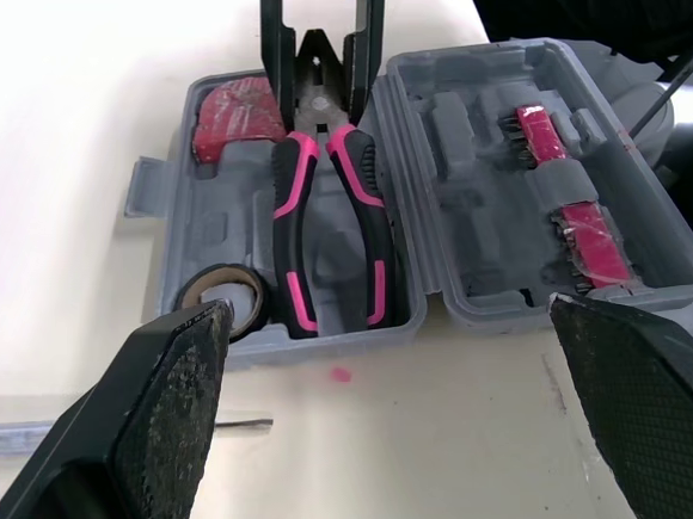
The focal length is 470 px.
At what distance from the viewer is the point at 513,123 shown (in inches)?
10.73

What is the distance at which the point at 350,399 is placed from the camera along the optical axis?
20.3cm

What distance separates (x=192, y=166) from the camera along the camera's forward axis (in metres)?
0.27

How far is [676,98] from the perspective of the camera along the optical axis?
362 millimetres

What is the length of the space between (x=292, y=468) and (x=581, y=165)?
0.21 m

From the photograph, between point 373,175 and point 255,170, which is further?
point 255,170

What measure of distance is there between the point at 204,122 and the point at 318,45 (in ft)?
0.29

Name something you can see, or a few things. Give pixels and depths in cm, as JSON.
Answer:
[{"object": "pliers", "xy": [290, 235], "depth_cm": 20.9}, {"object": "tape roll", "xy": [255, 307], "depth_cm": 21.6}]

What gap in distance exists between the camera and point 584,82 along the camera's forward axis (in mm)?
279

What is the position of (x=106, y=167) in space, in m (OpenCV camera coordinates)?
(-0.149, -0.058, 0.295)

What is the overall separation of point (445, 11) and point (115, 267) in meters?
0.30

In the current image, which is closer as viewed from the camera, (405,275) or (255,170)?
(405,275)

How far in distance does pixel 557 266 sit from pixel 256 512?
16.9cm

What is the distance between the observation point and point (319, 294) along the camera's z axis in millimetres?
222

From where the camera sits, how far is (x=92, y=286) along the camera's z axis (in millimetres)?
244

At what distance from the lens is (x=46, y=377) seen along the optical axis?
0.22 meters

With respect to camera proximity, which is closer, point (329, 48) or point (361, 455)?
point (361, 455)

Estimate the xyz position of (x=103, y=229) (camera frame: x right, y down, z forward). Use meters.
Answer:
(-0.137, -0.017, 0.265)
